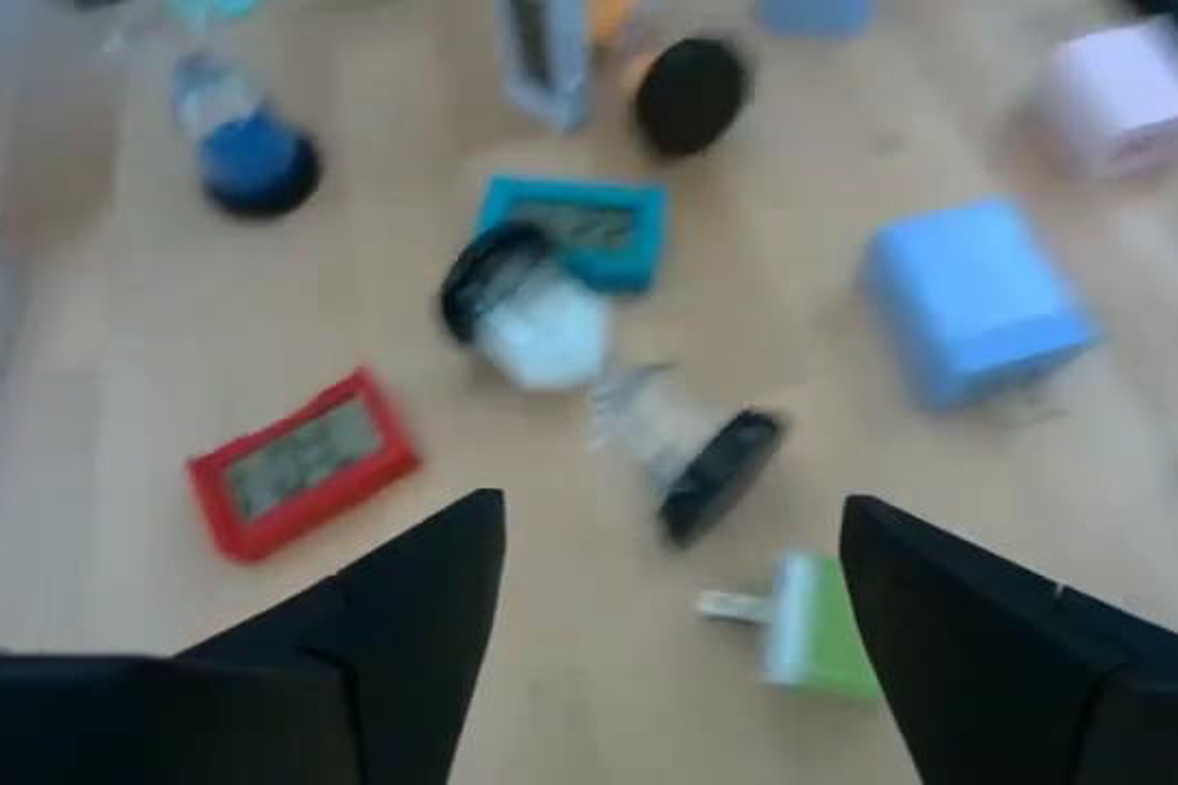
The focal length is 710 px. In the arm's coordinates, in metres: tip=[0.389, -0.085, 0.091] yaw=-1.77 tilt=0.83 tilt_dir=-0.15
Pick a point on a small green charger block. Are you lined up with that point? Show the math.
Small green charger block: pixel (812, 646)
Where the gripper would land if lowered straight down: (662, 633)
Gap right in the picture ≈ 0.035 m
Gap up in the picture ≈ -0.009 m
Picture right, in the arm's axes = (cos(yaw), sin(yaw)) = (cos(-1.77), sin(-1.77)) = (-0.198, -0.980)
Picture up, in the arm's axes = (-sin(yaw), cos(yaw)) = (0.980, -0.198)
Move = gap right * picture right + gap up * picture up = 0.035 * (-0.198, -0.980) + (-0.009) * (0.980, -0.198) = (-0.016, -0.033) m
Goal = tip + move = (0.389, -0.085) + (-0.016, -0.033) = (0.373, -0.118) m
Distance to move = sqrt((-0.016)^2 + (-0.033)^2) = 0.037 m
Lined up (within 0.02 m)? 0.037 >= 0.02, so no
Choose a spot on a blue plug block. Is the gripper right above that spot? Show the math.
Blue plug block: pixel (982, 315)
Where the gripper would land if lowered straight down: (662, 633)
Gap right in the picture ≈ 0.096 m
Gap up in the picture ≈ 0.082 m
Picture right, in the arm's axes = (cos(yaw), sin(yaw)) = (cos(-1.77), sin(-1.77)) = (-0.198, -0.980)
Picture up, in the arm's axes = (-sin(yaw), cos(yaw)) = (0.980, -0.198)
Move = gap right * picture right + gap up * picture up = 0.096 * (-0.198, -0.980) + 0.082 * (0.980, -0.198) = (0.061, -0.110) m
Goal = tip + move = (0.389, -0.085) + (0.061, -0.110) = (0.450, -0.195) m
Distance to move = sqrt(0.061^2 + (-0.110)^2) = 0.126 m
Lined up (within 0.02 m)? 0.126 >= 0.02, so no
